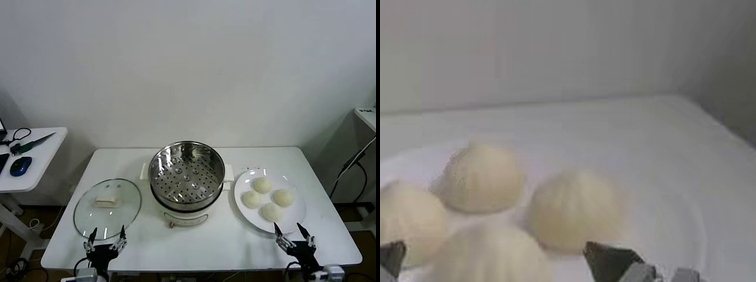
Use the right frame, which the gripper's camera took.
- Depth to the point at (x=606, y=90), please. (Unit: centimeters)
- 67.7 cm
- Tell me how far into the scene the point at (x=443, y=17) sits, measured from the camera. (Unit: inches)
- 23.3 in
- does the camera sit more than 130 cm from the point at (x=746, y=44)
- No
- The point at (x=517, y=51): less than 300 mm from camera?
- No
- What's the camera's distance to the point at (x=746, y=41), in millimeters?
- 689 mm
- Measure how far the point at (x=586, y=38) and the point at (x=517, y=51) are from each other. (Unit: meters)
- 0.093 m
